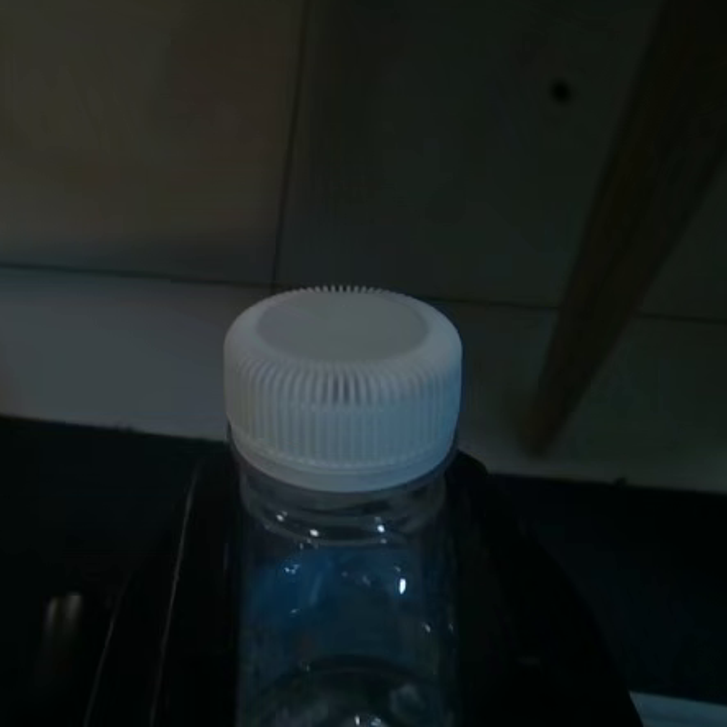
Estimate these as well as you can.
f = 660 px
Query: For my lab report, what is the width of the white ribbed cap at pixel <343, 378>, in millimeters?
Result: 26 millimeters
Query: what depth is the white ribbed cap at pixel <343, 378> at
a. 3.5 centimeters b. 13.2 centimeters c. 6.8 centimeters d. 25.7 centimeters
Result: c.
